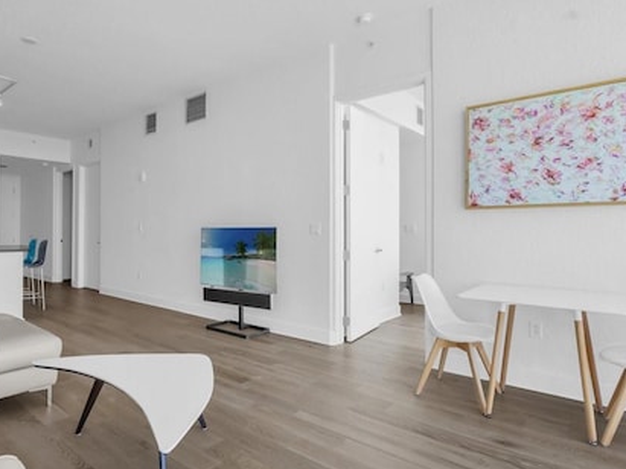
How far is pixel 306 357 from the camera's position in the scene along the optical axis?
378 centimetres

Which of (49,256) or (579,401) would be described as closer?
(579,401)

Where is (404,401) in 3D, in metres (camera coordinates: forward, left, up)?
(2.93, -0.60, -1.14)

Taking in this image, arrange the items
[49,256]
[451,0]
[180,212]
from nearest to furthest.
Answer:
1. [451,0]
2. [180,212]
3. [49,256]

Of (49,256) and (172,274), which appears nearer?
(172,274)

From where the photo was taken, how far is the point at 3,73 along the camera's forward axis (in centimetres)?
445

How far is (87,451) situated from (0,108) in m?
5.88

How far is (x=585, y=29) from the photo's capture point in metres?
3.10

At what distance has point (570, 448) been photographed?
2417 millimetres

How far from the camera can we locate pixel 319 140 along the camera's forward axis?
4267 millimetres

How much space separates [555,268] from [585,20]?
1.70 meters

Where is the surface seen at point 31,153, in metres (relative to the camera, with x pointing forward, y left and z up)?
(7.12, 5.24, 1.51)

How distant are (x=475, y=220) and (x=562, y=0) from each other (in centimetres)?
161

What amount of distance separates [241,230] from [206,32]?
200 centimetres

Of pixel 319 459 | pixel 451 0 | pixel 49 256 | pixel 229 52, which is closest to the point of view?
pixel 319 459

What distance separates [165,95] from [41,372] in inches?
161

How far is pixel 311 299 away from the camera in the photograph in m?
4.32

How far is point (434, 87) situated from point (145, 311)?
4.41 metres

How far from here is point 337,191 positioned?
425 centimetres

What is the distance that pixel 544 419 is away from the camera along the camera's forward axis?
109 inches

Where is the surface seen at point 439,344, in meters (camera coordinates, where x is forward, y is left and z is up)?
(3.05, -0.86, -0.77)

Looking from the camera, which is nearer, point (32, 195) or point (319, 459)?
point (319, 459)

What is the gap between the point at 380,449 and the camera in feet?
7.45
